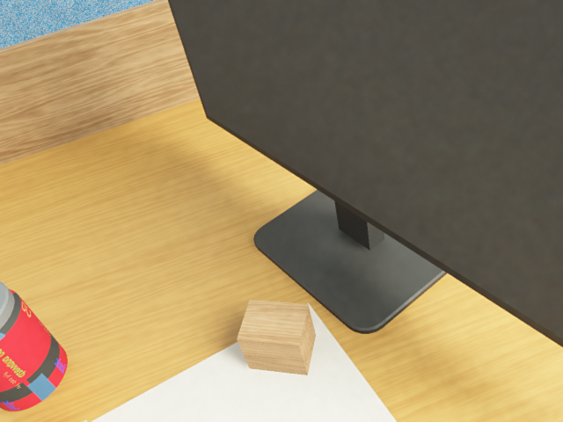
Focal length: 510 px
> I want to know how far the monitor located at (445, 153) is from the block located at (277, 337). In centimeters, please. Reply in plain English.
It comes to 23.1 cm.
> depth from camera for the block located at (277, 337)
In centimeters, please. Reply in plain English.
Roughly 49.4 cm from the viewpoint.
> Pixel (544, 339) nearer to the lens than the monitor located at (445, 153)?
No
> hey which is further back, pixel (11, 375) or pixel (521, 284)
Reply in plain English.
Pixel (11, 375) is further away.
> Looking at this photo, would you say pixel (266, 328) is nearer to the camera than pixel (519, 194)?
No
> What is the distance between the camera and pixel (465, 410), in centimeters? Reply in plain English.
Depth: 46.8 cm.
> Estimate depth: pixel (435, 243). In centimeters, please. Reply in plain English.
The camera is 48.1 cm from pixel (435, 243).
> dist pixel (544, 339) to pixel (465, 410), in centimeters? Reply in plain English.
About 11.0 cm apart.
